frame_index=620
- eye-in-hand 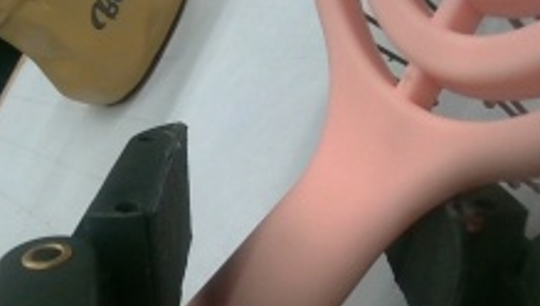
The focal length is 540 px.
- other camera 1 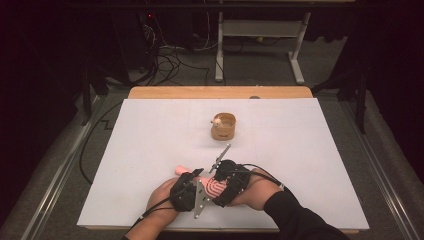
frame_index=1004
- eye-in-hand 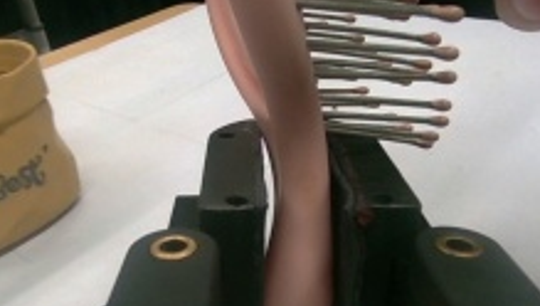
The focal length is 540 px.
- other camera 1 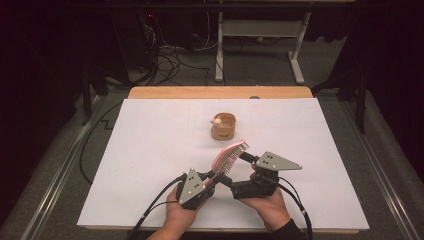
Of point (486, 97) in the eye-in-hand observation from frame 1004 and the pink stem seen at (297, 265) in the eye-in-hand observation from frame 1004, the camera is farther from point (486, 97) in the eye-in-hand observation from frame 1004.
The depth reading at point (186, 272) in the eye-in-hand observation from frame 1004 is 70 millimeters.
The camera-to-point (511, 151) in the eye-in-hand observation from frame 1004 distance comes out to 281 millimeters.
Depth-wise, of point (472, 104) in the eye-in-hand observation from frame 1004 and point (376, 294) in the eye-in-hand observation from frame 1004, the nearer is point (376, 294) in the eye-in-hand observation from frame 1004.
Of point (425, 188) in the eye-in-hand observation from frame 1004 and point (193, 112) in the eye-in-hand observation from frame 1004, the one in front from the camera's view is point (425, 188) in the eye-in-hand observation from frame 1004.
